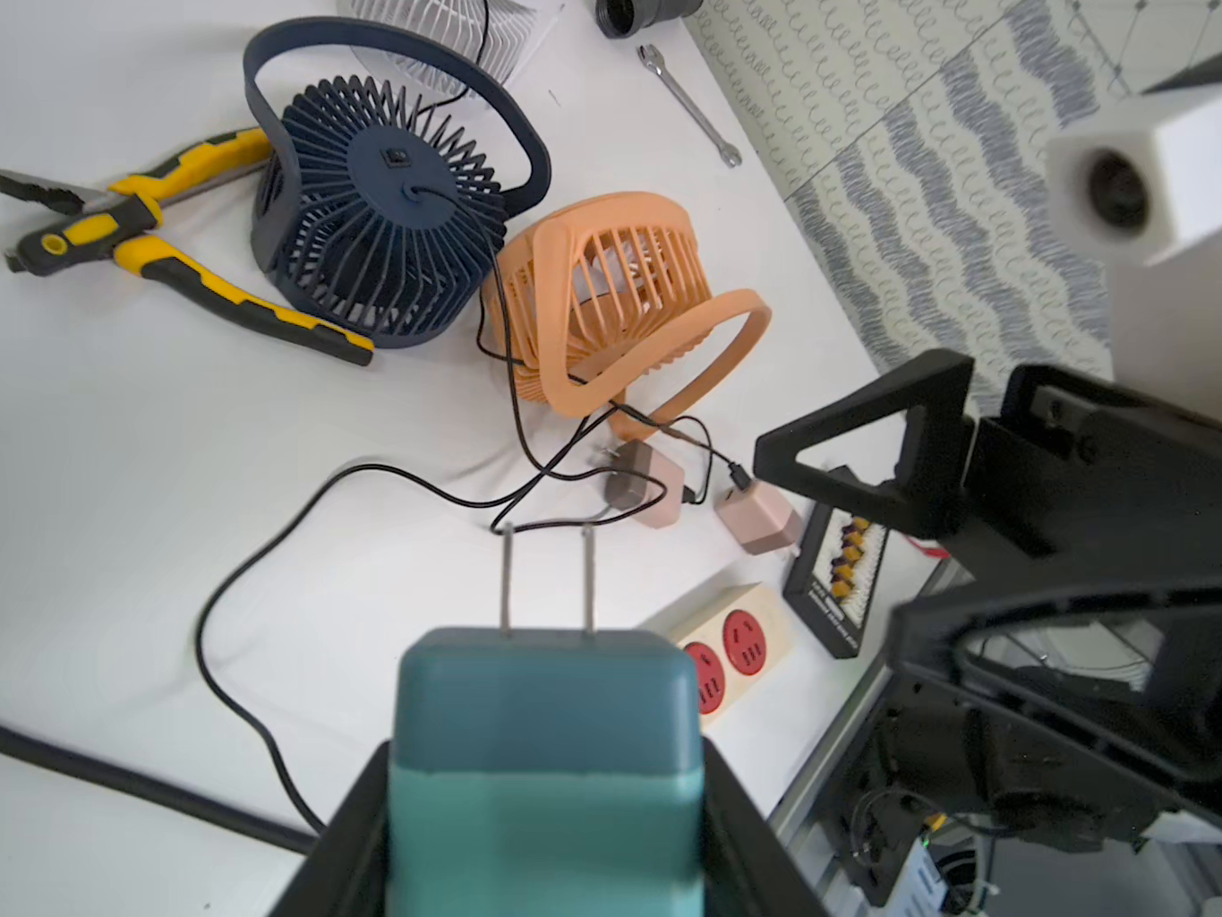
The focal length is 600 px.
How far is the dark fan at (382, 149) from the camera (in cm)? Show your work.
Physical span ≈ 16.0 cm
Edge pixels: (309, 312), (431, 42)
Apparent span = √((431 − 309)² + (312 − 42)²) = 296 px
Depth = focal length × physical span ÷ apparent span = 600 × 16.0 ÷ 296 = 32.4 cm
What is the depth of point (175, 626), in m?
0.257
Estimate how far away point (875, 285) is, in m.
0.659
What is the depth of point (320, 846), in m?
0.072
